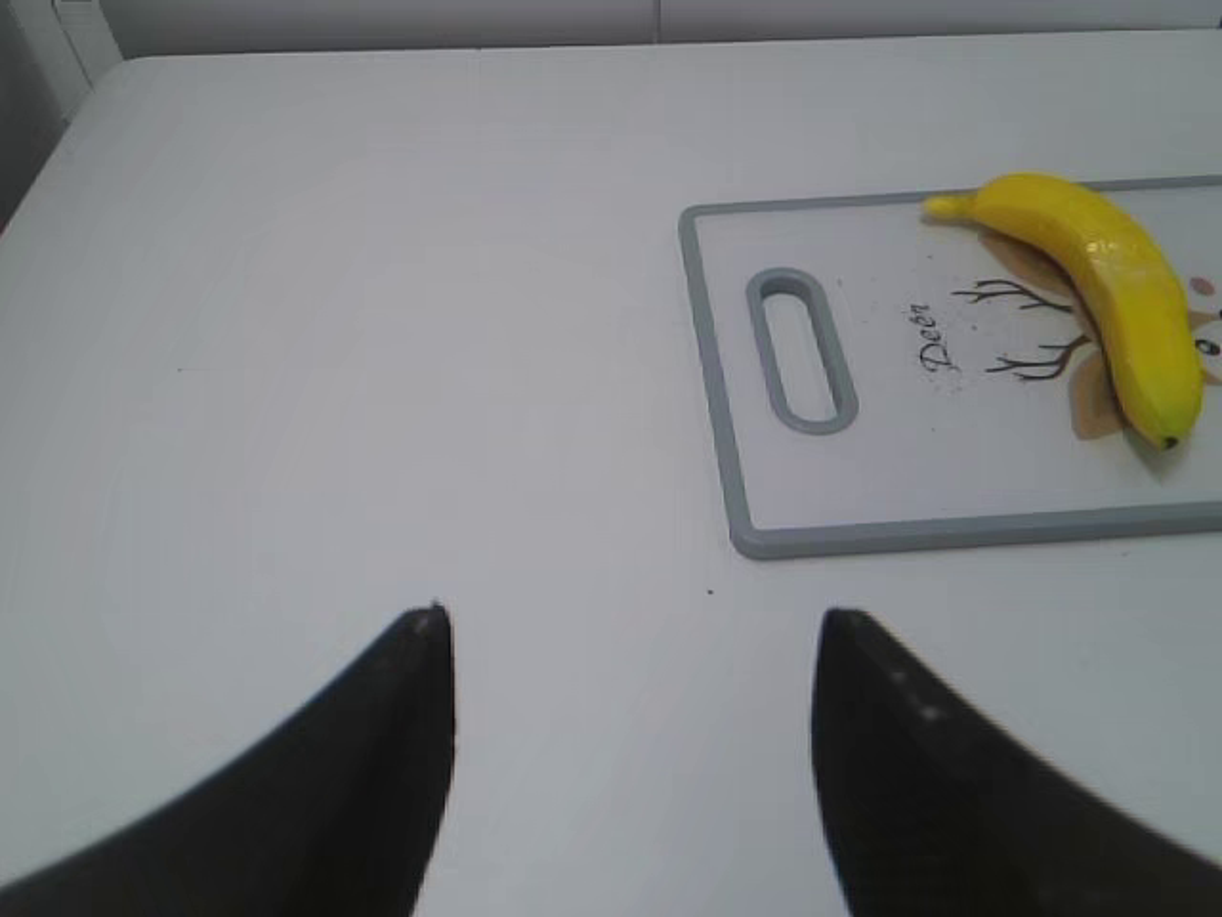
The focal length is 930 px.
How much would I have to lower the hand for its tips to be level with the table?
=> 22.3 cm
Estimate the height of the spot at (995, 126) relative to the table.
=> 0.0 cm
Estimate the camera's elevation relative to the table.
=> 33.6 cm
